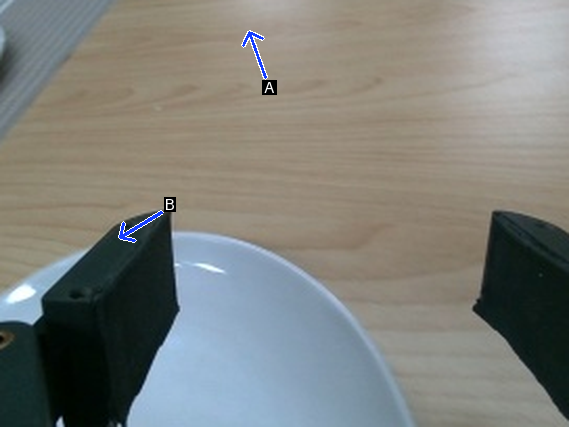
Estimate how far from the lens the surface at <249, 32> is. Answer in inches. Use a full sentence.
Relative to the camera, the surface at <249, 32> sits at a depth of 12.4 inches.
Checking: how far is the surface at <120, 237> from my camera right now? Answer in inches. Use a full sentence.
As far as I can tell, the surface at <120, 237> is 3.4 inches from the camera.
